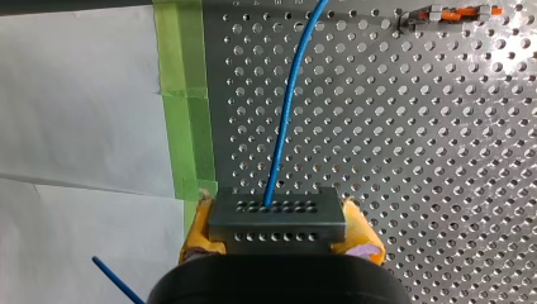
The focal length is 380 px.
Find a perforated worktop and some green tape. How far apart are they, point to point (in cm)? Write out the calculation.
Perforated worktop: at (410, 157), depth: about 38.3 cm
Green tape: at (190, 114), depth: about 40.6 cm
Difference in the image plane: about 23.1 cm
Depth difference = 40.6 - 38.3 = 2.3 cm
Total distance = sqrt(difference in the image plane^2 + depth difference^2) = sqrt(23.1^2 + 2.3^2) = 23.2 cm
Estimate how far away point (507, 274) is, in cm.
40.5
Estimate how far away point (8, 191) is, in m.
0.486
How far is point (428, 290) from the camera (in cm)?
42.9
